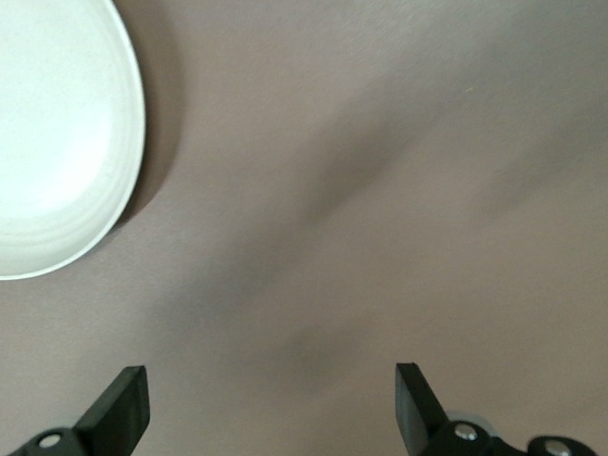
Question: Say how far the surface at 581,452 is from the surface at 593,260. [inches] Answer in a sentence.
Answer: I get 7.0 inches.

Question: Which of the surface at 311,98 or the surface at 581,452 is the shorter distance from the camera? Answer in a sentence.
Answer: That's the surface at 581,452.

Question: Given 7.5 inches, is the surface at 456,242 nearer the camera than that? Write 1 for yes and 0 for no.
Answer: 0

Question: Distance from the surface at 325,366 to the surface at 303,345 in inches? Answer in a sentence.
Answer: They're about 0.8 inches apart.

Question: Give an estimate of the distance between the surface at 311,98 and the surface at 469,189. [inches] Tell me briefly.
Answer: About 3.9 inches apart.

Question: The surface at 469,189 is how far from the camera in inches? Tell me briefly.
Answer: Around 9.1 inches.

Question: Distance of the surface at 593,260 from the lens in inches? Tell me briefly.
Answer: Around 9.3 inches.

